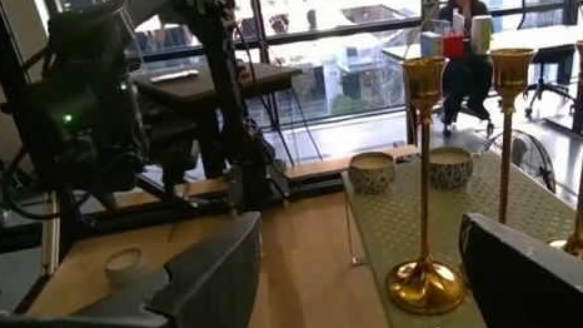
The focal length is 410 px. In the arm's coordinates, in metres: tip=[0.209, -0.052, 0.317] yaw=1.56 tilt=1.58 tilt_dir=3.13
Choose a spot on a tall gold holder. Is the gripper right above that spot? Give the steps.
Tall gold holder: pixel (427, 291)
Going straight down, the gripper lands: below the picture
Offset right in the picture ≈ 0.049 m
Offset up in the picture ≈ 0.174 m
Picture right, in the arm's axes = (cos(yaw), sin(yaw)) = (cos(1.56), sin(1.56)) = (0.011, 1.000)
Picture up, in the arm's axes = (-sin(yaw), cos(yaw)) = (-1.000, 0.011)
Move = offset right × picture right + offset up × picture up = 0.049 × (0.011, 1.000) + 0.174 × (-1.000, 0.011) = (-0.173, 0.051) m
New position = tip + move = (0.209, -0.052) + (-0.173, 0.051) = (0.036, -0.001) m
Length of the move = √((-0.173)² + 0.051²) = 0.180 m
Lined up (within 0.02 m)? 0.180 ≥ 0.02, so no
